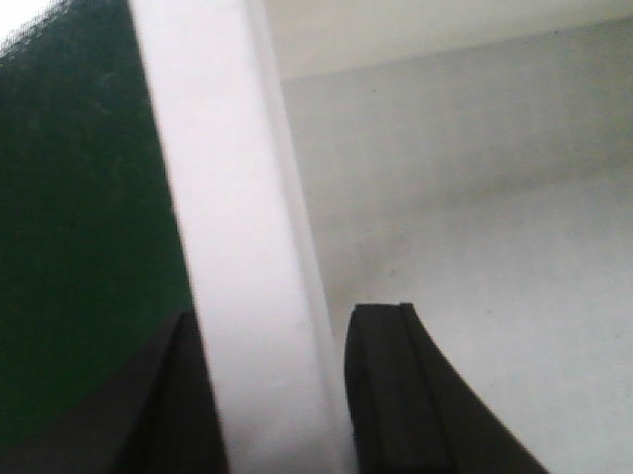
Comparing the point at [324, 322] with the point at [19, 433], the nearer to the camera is the point at [324, 322].
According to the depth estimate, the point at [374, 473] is 7.7 cm from the camera.
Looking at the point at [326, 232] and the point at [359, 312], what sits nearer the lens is the point at [359, 312].
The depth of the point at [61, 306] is 28.6 cm.
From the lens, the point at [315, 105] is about 29.2 cm away.
